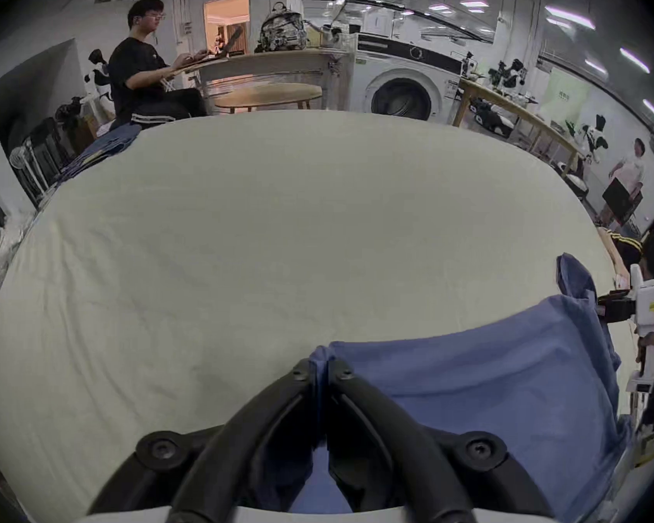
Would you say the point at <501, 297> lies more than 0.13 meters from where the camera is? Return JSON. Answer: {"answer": true}
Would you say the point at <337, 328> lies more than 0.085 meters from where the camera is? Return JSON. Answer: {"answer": true}
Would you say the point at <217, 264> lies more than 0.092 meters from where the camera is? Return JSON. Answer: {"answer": true}
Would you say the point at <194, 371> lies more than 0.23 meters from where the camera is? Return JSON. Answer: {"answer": false}
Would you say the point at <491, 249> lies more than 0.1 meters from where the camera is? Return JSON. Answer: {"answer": true}
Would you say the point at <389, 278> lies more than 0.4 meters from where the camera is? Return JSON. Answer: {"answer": false}
